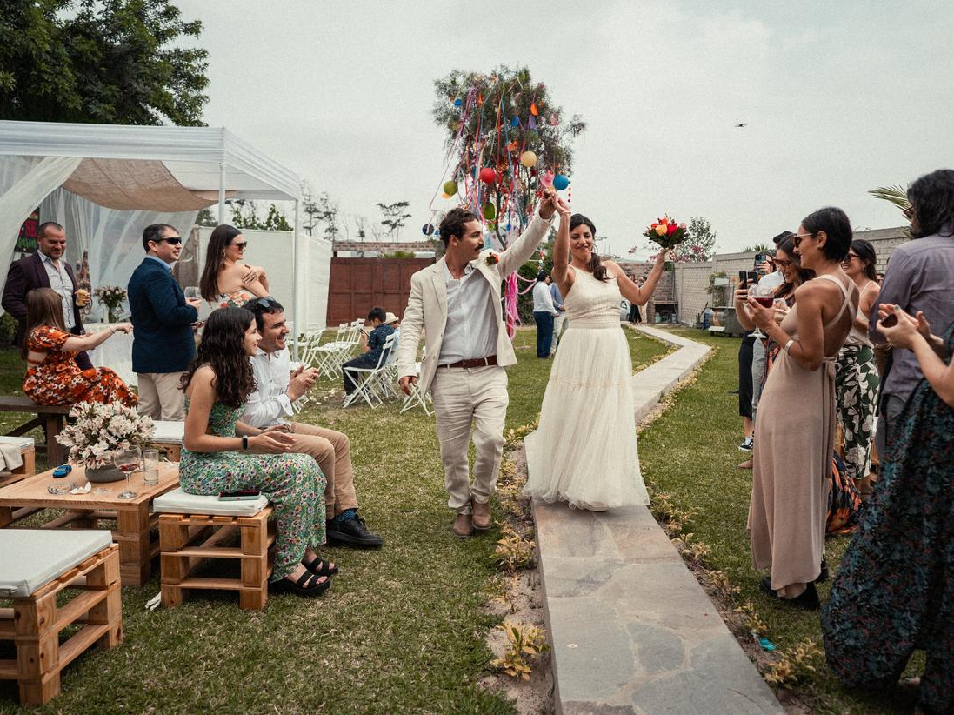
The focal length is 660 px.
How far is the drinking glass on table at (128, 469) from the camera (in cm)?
361.7
